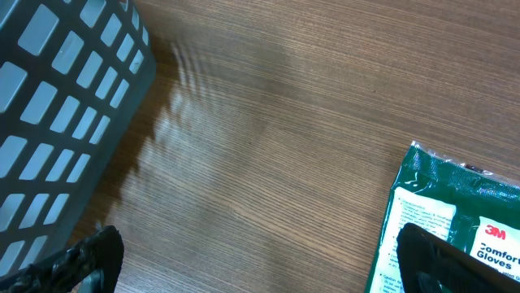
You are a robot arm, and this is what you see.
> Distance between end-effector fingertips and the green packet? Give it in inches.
8.7
